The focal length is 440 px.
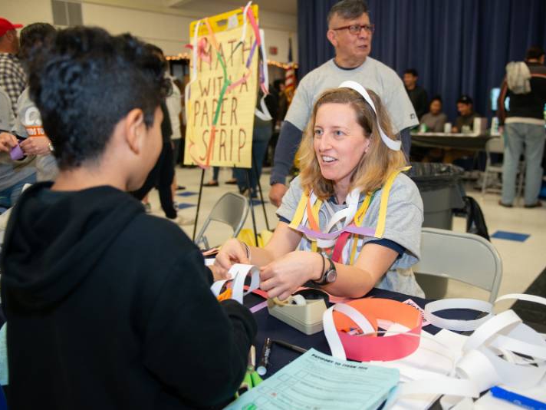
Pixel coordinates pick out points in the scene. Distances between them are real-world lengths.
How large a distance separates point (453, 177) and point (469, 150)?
14.2 feet

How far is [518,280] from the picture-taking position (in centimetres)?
308

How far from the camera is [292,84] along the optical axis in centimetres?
982

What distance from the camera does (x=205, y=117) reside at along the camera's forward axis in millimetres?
2889

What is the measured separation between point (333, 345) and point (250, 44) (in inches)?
82.2

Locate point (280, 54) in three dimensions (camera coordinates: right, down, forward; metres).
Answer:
(0.19, -4.03, 11.82)

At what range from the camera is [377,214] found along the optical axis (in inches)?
57.8

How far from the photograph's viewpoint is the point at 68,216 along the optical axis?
22.9 inches

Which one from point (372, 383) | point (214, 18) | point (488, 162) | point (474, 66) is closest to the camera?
point (372, 383)

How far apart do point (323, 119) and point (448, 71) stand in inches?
279

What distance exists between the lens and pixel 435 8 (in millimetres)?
7720

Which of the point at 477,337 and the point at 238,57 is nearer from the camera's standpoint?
the point at 477,337

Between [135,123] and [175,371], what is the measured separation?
0.35m

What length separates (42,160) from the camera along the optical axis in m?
2.25

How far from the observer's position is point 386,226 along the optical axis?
1391mm

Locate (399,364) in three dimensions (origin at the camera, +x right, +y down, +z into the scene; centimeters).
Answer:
(26, 33, 92)

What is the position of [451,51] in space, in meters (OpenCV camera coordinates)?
(3.03, -2.62, 7.59)

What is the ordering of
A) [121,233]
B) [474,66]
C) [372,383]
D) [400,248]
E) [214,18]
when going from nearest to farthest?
[121,233] < [372,383] < [400,248] < [214,18] < [474,66]

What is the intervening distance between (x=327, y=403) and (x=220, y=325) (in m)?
0.28

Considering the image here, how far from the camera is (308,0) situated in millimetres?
9712

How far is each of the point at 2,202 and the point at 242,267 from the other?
7.14 ft

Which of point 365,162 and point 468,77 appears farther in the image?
point 468,77
